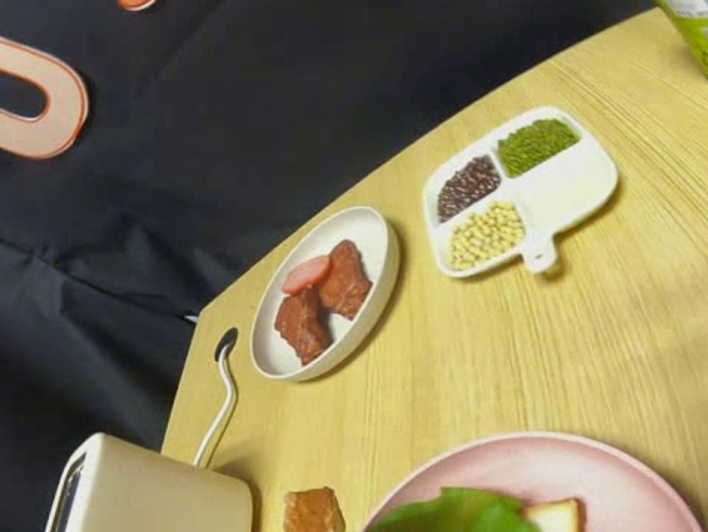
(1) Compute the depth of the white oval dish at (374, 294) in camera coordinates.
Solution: Close to 39.7 centimetres.
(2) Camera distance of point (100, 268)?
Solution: Depth: 97.1 centimetres.
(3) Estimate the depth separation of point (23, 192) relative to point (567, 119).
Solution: Point (23, 192) is farther by 45.8 centimetres.
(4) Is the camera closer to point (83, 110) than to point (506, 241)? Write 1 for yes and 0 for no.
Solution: 0
